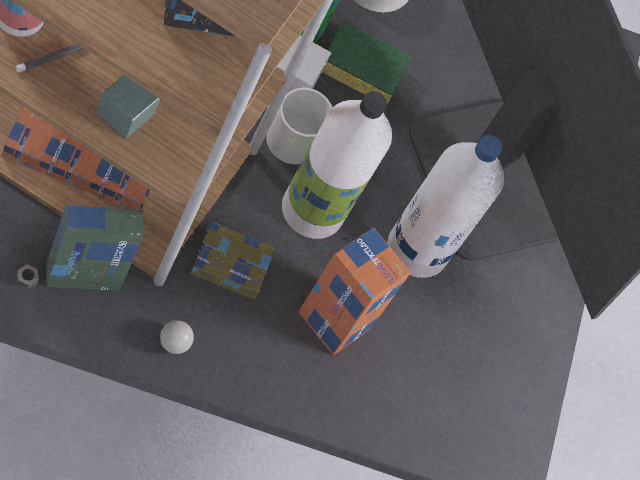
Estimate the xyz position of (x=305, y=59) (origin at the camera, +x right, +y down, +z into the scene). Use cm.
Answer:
(-2.0, -24.4, 294.3)

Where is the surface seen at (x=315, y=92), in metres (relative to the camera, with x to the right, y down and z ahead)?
(-0.006, -0.197, 2.915)

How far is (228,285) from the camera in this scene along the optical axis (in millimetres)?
2846

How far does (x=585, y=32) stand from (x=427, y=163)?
408mm

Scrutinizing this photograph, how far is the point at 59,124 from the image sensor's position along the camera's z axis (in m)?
2.652

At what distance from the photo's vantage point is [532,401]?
9.511 ft

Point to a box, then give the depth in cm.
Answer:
(232, 260), 284.7 cm

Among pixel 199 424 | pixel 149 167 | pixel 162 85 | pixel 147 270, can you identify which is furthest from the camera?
pixel 199 424

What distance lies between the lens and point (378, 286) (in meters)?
2.696

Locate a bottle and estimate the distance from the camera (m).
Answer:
[448, 206], 2.748 m

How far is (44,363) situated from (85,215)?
0.787 meters

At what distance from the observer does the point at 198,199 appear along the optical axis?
260.0cm

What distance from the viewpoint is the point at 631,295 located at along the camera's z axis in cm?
370.8

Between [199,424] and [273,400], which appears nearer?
[273,400]

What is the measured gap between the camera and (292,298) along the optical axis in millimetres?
2874

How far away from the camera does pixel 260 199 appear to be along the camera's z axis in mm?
2923

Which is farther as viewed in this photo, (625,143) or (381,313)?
(381,313)

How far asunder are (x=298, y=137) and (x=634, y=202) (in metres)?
0.488

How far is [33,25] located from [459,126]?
0.663 meters
